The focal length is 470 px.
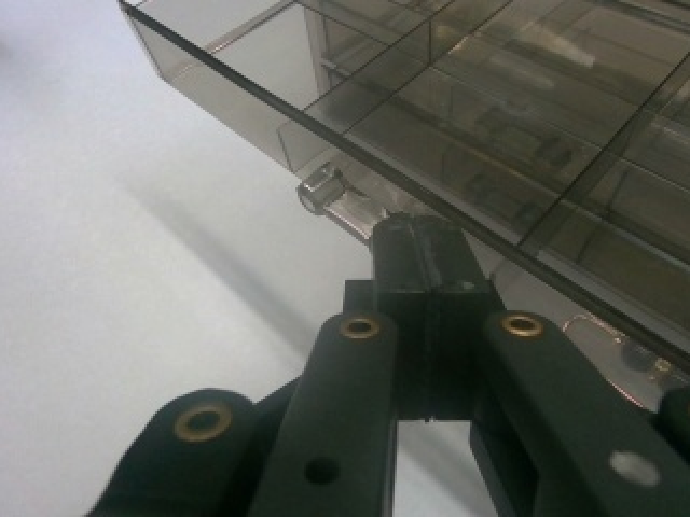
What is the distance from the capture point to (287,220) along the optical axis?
0.726 ft

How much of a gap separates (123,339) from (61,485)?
5.4 cm

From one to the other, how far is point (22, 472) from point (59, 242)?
0.10 meters

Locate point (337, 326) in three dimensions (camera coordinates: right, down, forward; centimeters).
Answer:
(-0.1, 1.1, 7.6)

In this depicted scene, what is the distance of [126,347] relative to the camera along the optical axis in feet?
0.63

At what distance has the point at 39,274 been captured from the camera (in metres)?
0.22

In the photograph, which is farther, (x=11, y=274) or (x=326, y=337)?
(x=11, y=274)

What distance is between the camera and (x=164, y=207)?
0.768ft

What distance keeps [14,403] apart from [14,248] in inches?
3.18

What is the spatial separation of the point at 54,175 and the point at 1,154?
4.4 centimetres

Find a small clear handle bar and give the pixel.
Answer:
(341, 203)

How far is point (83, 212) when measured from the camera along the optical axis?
239 mm

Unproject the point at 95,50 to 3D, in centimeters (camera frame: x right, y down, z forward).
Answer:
(-16.7, -14.1, 32.7)

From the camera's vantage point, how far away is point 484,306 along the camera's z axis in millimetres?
80

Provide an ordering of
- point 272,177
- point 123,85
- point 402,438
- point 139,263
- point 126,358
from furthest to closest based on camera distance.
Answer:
point 123,85 > point 272,177 > point 139,263 > point 126,358 > point 402,438

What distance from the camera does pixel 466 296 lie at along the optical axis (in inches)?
3.12

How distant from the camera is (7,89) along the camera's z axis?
0.31 metres

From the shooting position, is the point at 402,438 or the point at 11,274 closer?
the point at 402,438
